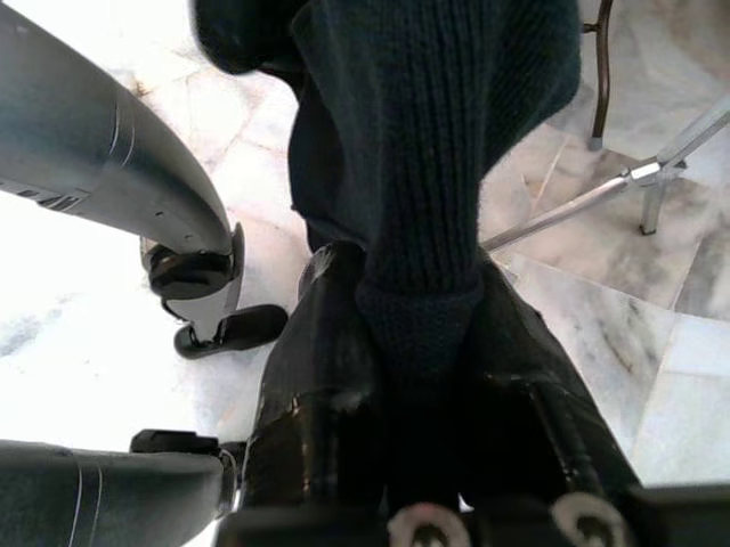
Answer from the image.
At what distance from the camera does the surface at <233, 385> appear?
Maybe 29.7 in.

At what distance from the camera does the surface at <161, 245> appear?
Maybe 16.3 in.

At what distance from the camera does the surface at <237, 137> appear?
Maybe 36.1 in.

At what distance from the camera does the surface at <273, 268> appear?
Maybe 32.7 in.

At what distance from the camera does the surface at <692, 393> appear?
Maybe 33.4 in.

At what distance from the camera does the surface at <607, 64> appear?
Maybe 34.8 in.

